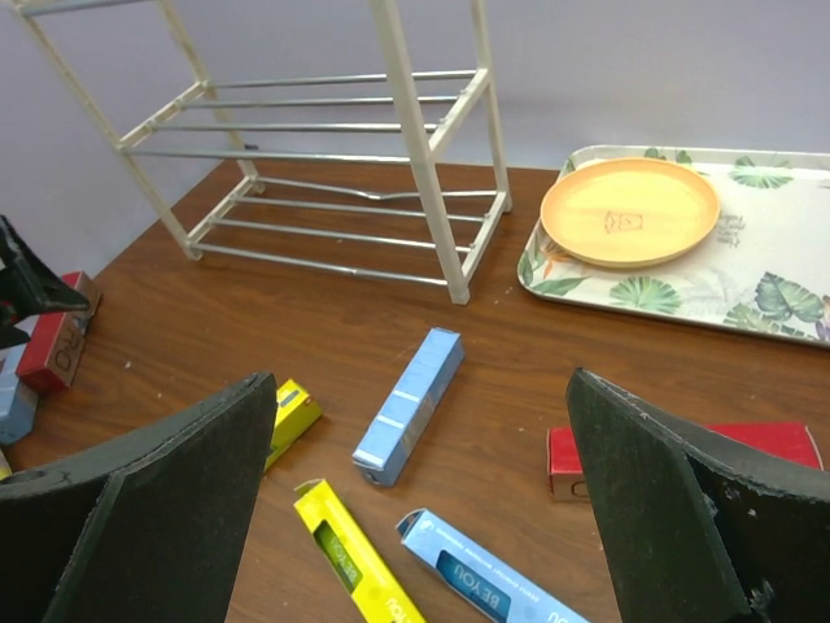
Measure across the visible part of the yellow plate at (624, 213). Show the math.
Real size ≈ 19.6 cm
Edge pixels: (541, 213), (719, 213)
Apparent size = 719 - 541 = 178 px
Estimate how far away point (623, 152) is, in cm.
71.0
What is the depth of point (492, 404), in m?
0.501
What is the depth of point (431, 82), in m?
0.763
